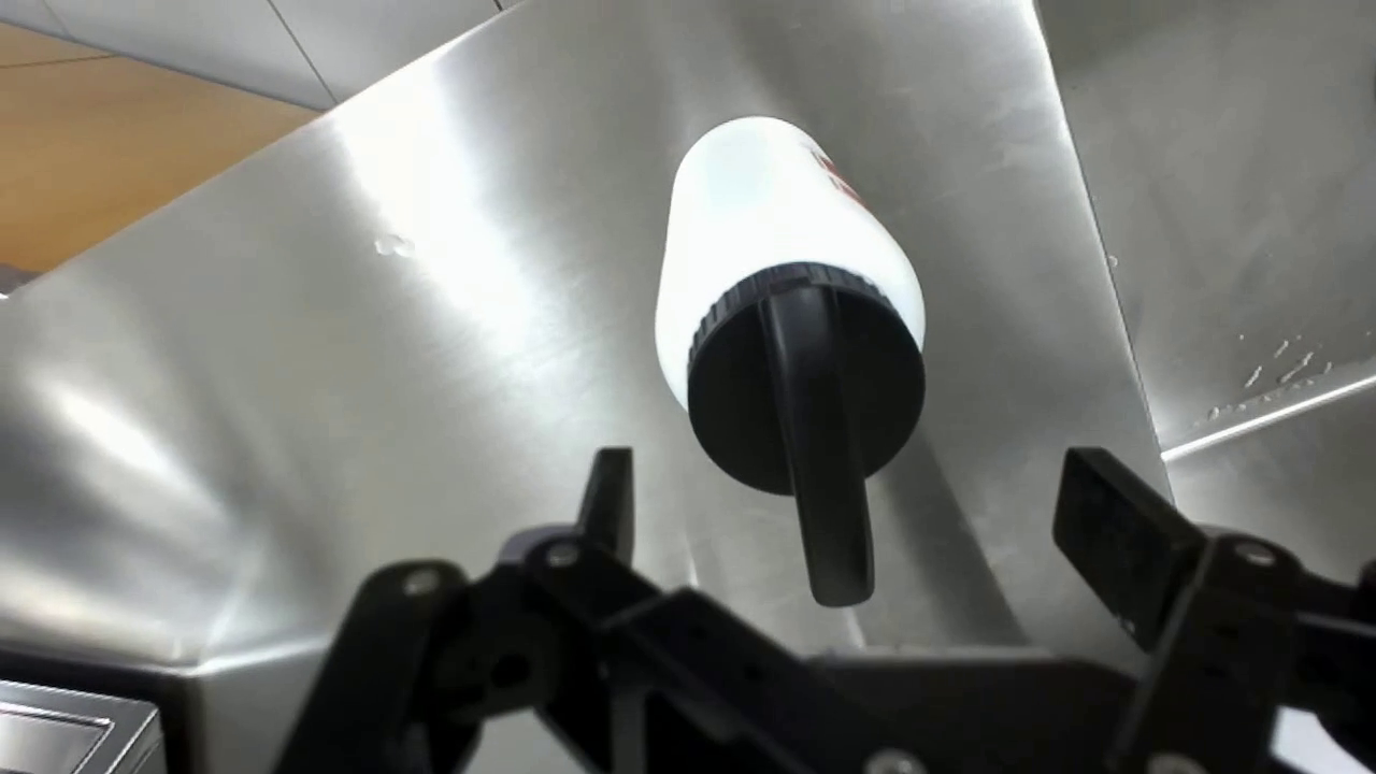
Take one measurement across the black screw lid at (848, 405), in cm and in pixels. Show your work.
Real size ~ 6.1 cm
Endpoints: (745, 483), (919, 353)
Apparent size = sqrt((919 - 745)**2 + (483 - 353)**2) = 217 px
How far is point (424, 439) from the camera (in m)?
0.513
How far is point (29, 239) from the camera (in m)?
0.579
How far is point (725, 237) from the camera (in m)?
0.252
